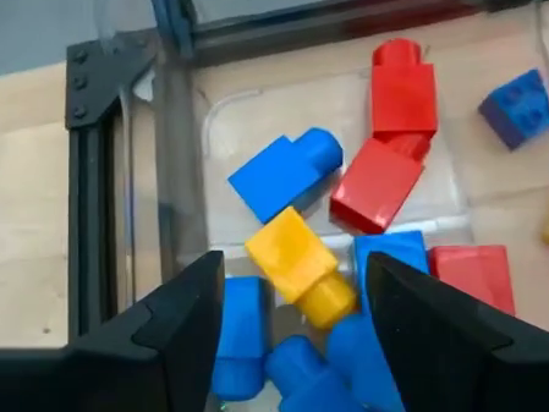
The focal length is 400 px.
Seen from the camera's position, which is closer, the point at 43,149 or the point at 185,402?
the point at 185,402

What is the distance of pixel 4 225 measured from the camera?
0.253 m

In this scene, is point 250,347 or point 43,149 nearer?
point 250,347

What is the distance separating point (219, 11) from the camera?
0.248 m

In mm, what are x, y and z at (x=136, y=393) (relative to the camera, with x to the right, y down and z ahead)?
(-18, 24, 50)

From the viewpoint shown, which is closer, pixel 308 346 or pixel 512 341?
pixel 512 341

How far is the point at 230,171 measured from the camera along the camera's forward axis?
242mm

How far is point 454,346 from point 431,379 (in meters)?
0.012

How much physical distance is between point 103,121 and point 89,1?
49.36 inches

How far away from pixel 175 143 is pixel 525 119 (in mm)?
189

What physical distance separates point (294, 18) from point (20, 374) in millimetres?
247

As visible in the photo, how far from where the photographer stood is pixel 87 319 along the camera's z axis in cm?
21.4

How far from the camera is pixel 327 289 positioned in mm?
183

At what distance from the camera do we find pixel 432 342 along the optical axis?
0.242 feet

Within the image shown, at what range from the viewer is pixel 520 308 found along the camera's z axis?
0.207 metres

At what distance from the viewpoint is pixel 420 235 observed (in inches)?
7.09

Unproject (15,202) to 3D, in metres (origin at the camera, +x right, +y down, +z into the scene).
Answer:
(-0.174, -0.002, 0.256)

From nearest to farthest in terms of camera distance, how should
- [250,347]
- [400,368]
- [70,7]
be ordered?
[400,368], [250,347], [70,7]

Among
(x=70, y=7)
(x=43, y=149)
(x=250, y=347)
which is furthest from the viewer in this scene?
(x=70, y=7)

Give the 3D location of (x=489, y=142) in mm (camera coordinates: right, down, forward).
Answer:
(121, -36, 228)

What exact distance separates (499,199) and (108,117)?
23.3 centimetres

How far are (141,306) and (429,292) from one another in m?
0.056

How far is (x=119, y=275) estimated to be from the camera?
0.228 meters
